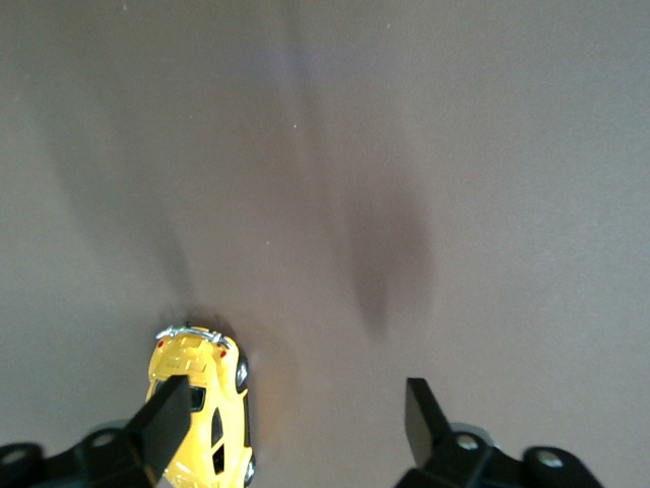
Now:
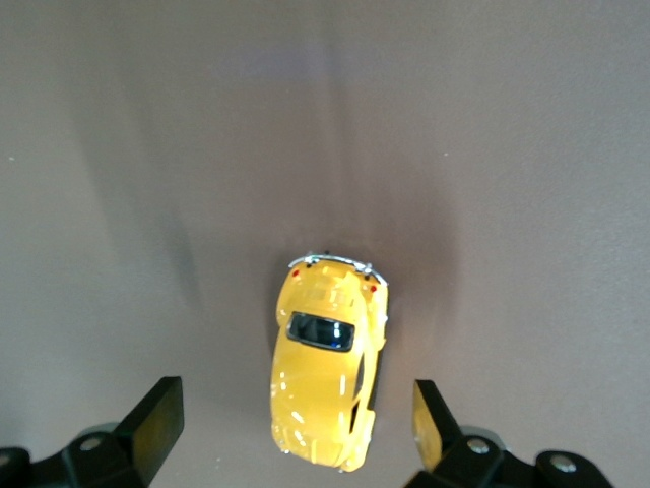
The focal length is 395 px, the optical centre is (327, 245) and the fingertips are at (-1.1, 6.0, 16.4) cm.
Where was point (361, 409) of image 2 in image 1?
[231, 450]
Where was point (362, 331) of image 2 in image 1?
[213, 391]
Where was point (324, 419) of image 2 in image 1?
[192, 465]
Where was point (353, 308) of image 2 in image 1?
[205, 373]
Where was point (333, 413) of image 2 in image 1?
[197, 460]
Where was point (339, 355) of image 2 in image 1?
[194, 414]
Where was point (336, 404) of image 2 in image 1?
[198, 452]
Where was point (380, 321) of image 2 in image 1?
[231, 378]
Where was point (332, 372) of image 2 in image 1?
[190, 427]
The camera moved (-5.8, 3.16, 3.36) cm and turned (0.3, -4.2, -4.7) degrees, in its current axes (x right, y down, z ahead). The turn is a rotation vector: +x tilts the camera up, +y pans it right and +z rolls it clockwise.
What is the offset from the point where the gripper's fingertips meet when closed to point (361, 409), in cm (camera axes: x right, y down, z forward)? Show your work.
In image 1: (231, 450)
Lens distortion: small
Corrected for the turn = (231, 450) rotated by (-0.3, 4.2, 4.7) degrees = (245, 442)
Parallax in x = 245 - 361 = -116 px
Pixels from centre = 245 - 327 = -82 px
Depth = (focal length * move right - pixels from centre * move ahead) / parallax = (395 * (-5.8) - (-82) * 3.36) / (-116) = (-2291 - (-275.52)) / (-116) = -2015.48 / (-116) = 17.4 cm
Right of the camera = (x - centre x) * depth / focal length = (361 - 327) * 17.4 / 395 = 1.5 cm
Down from the camera = (y - centre y) * depth / focal length = (409 - 245) * 17.4 / 395 = 7.2 cm
From the fingertips = (right, down, depth) - fingertips = (1.5, 7.2, 17.4) - (-1.1, 6.0, 16.4) = (2.6, 1.2, 1.0) cm
If I closed now, would that point be between the fingertips? maybe
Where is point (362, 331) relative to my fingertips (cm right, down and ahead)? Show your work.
In image 1: (213, 391)
Lens distortion: small
Corrected for the turn = (213, 391) rotated by (-0.3, 4.2, 4.7) degrees = (232, 382)
Parallax in x = 232 - 362 = -130 px
Pixels from centre = 232 - 327 = -95 px
Depth = (focal length * move right - pixels from centre * move ahead) / parallax = (395 * (-5.8) - (-95) * 3.36) / (-130) = (-2291 - (-319.2)) / (-130) = -1971.8 / (-130) = 15.2 cm
Right of the camera = (x - centre x) * depth / focal length = (362 - 327) * 15.2 / 395 = 1.3 cm
Down from the camera = (y - centre y) * depth / focal length = (331 - 245) * 15.2 / 395 = 3.3 cm
From the fingertips = (right, down, depth) - fingertips = (1.3, 3.3, 15.2) - (-1.1, 6.0, 16.4) = (2.4, -2.7, -1.2) cm
If I closed now, would that point be between the fingertips? no
